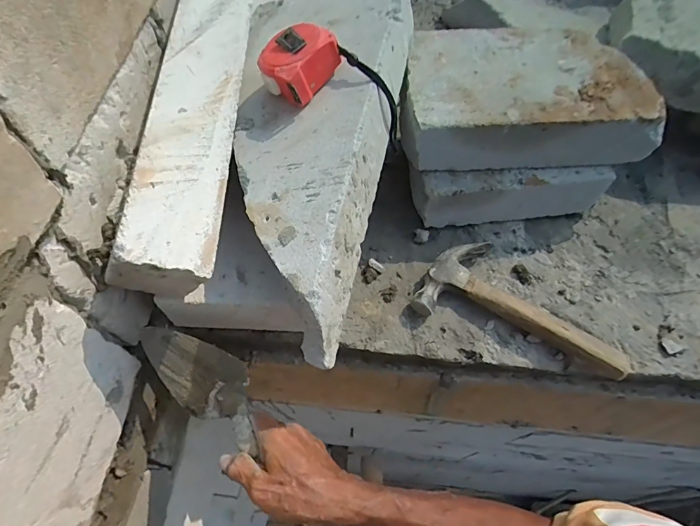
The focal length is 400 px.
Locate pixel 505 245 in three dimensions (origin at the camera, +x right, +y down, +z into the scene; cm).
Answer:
(21.9, -2.4, 56.4)

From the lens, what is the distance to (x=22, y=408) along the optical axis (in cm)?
29.1

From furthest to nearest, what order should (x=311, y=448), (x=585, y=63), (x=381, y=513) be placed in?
(x=585, y=63) > (x=311, y=448) > (x=381, y=513)

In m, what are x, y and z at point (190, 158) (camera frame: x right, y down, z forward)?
(-0.147, -0.096, 0.368)

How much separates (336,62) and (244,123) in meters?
0.119

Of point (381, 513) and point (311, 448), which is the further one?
point (311, 448)

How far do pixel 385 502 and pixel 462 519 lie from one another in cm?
7.3

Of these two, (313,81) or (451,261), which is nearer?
(313,81)

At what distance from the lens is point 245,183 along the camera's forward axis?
1.315ft

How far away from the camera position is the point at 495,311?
1.615 feet

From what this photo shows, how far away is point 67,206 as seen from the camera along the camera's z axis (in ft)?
1.115

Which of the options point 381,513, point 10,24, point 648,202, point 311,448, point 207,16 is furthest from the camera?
point 648,202

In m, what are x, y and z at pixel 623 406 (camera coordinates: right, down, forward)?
(0.378, 0.199, 0.554)

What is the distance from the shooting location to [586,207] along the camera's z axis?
1.937 feet

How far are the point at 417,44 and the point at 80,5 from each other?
392mm

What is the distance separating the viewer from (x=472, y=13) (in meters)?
0.777

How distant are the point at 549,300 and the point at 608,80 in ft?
0.960

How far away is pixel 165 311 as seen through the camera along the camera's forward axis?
1.435 ft

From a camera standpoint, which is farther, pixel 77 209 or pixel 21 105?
pixel 77 209

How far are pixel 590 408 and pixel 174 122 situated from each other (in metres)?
0.639

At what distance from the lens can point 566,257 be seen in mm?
562

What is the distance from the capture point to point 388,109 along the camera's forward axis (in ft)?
1.438

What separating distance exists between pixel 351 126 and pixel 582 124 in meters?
0.281
